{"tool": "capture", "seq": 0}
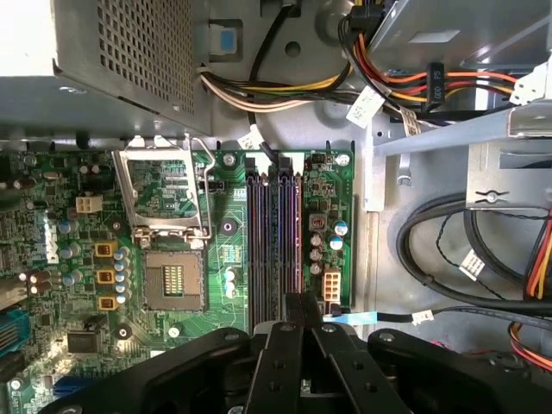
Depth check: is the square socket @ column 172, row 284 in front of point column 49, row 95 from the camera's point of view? No.
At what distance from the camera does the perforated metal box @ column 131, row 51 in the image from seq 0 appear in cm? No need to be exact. Approx. 11 cm.
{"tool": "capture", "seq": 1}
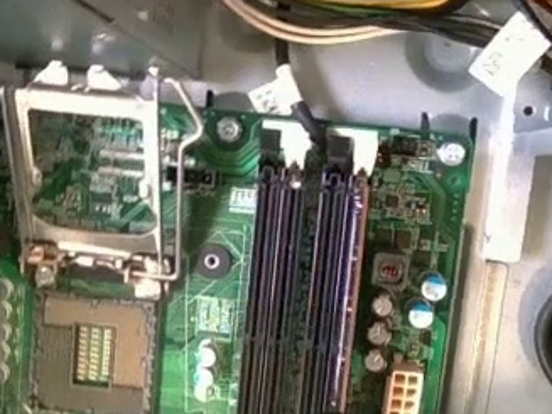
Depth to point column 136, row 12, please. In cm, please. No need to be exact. Approx. 15 cm.
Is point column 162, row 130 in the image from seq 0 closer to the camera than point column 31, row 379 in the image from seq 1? Yes.
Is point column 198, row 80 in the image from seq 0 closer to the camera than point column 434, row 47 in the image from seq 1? Yes.
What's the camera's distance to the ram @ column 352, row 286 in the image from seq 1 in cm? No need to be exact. Approx. 21 cm.
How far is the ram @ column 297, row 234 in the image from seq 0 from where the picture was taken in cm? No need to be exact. Approx. 21 cm.
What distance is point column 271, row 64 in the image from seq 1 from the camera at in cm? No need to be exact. Approx. 23 cm.
